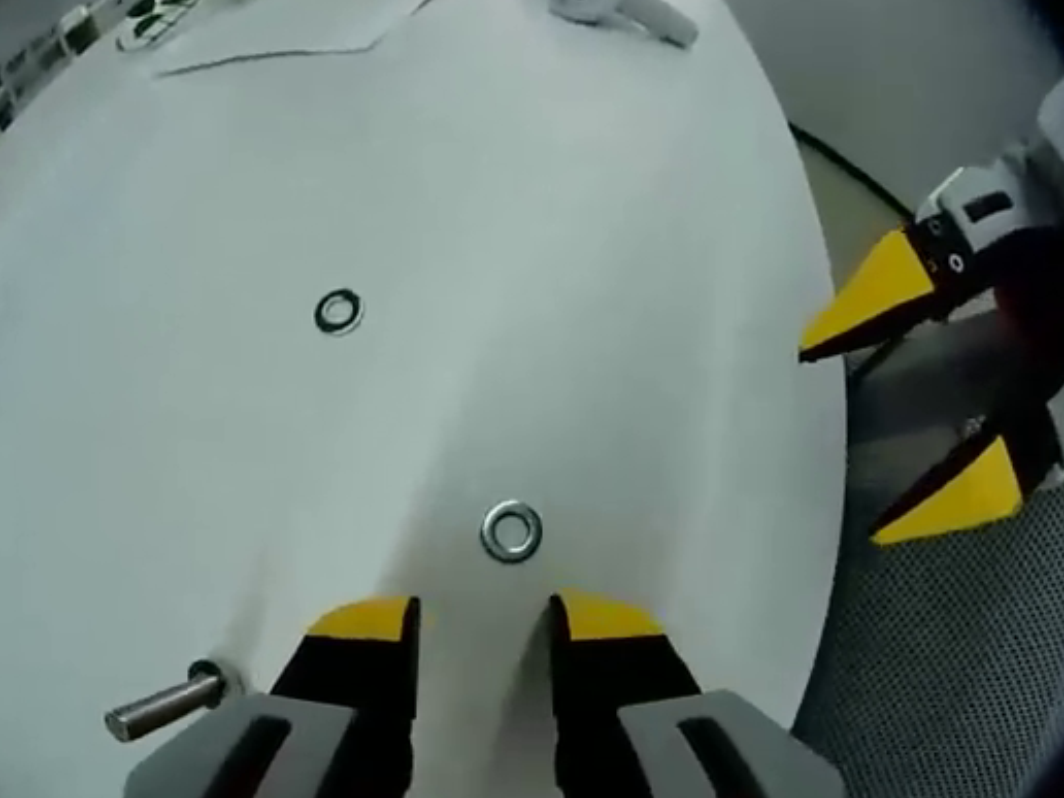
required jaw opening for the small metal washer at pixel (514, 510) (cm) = 1.9
